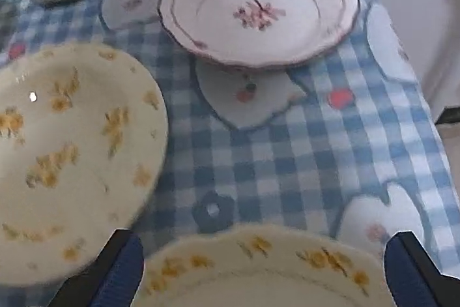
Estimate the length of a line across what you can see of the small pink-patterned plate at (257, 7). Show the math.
Physical size ≈ 17.4 cm
Opposite edges: (159, 5), (358, 5)
Size in the image = 358 - 159 = 199 px
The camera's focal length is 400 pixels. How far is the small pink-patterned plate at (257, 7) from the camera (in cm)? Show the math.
Depth = focal length × physical size / size in the image = 400 × 17.4 / 199 = 35.0 cm
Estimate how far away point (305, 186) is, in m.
0.275
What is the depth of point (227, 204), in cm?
26.7
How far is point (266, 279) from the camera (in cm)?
22.4
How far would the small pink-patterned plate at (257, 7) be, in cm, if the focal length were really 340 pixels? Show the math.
Depth = focal length × physical size / size in the image = 340 × 17.4 / 199 = 29.7 cm
